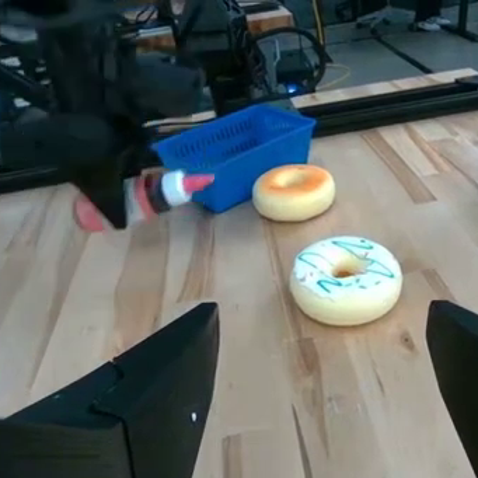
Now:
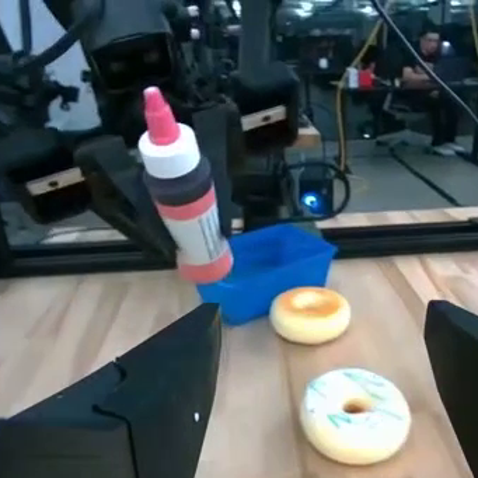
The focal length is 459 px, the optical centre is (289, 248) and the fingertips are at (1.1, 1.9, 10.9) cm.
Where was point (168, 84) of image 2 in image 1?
out of view
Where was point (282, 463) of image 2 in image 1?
[277, 332]
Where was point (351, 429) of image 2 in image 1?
[342, 292]
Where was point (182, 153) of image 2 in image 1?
out of view
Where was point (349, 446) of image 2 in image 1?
[342, 309]
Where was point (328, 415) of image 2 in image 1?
[318, 282]
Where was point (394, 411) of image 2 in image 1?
[385, 270]
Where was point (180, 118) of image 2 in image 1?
out of view
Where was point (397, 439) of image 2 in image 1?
[389, 297]
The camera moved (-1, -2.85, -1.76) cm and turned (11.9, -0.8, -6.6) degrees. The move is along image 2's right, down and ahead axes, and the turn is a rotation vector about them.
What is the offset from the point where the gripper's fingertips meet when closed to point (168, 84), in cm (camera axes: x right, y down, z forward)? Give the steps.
Same point in image 1: out of view, so can't triangulate
Depth by eye ≈ 27.9 cm
Right of the camera = (x − centre x) × depth / focal length = (168 − 289) × 27.9 / 459 = -7.4 cm
Down from the camera = (y − centre y) × depth / focal length = (84 − 248) × 27.9 / 459 = -10.0 cm
Offset = (right, down, depth) − fingertips = (-7.4, -10.0, 27.9) − (1.1, 1.9, 10.9) = (-8.5, -11.9, 17.0) cm
Would closing now pinch that exact spot? no
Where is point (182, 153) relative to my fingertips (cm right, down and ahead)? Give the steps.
Same point in image 1: out of view, so can't triangulate
Depth by eye ≈ 21.3 cm
Right of the camera = (x − centre x) × depth / focal length = (182 − 289) × 21.3 / 459 = -5.0 cm
Down from the camera = (y − centre y) × depth / focal length = (153 − 248) × 21.3 / 459 = -4.4 cm
Offset = (right, down, depth) − fingertips = (-5.0, -4.4, 21.3) − (1.1, 1.9, 10.9) = (-6.1, -6.3, 10.4) cm
Would closing now pinch that exact spot? no
